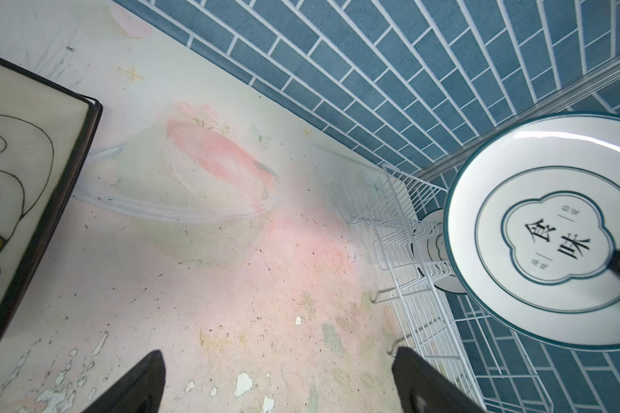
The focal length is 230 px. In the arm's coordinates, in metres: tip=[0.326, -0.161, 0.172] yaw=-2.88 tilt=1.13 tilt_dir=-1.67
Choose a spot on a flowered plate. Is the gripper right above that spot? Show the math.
Flowered plate: at (23, 123)
Where the gripper would land: (161, 369)
Gap right in the picture ~ -0.147 m
Gap up in the picture ~ 0.152 m
Picture right, in the arm's axes = (cos(yaw), sin(yaw)) = (cos(-2.88), sin(-2.88)) = (-0.966, -0.259)
Picture up, in the arm's axes = (-sin(yaw), cos(yaw)) = (0.259, -0.966)
Move = gap right * picture right + gap up * picture up = -0.147 * (-0.966, -0.259) + 0.152 * (0.259, -0.966) = (0.181, -0.109) m
Target = tip + move = (0.326, -0.161) + (0.181, -0.109) = (0.507, -0.270) m
Length of the move = sqrt(0.181**2 + (-0.109)**2) = 0.211 m
Lined up (within 0.02 m)? 0.211 >= 0.02, so no
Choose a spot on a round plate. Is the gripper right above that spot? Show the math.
Round plate: at (533, 222)
Where the gripper would land: (161, 369)
Gap right in the picture ~ 0.322 m
Gap up in the picture ~ 0.138 m
Picture right, in the arm's axes = (cos(yaw), sin(yaw)) = (cos(-2.88), sin(-2.88)) = (-0.966, -0.259)
Picture up, in the arm's axes = (-sin(yaw), cos(yaw)) = (0.259, -0.966)
Move = gap right * picture right + gap up * picture up = 0.322 * (-0.966, -0.259) + 0.138 * (0.259, -0.966) = (-0.275, -0.217) m
Target = tip + move = (0.326, -0.161) + (-0.275, -0.217) = (0.051, -0.378) m
Length of the move = sqrt((-0.275)**2 + (-0.217)**2) = 0.350 m
Lined up (within 0.02 m)? 0.350 >= 0.02, so no
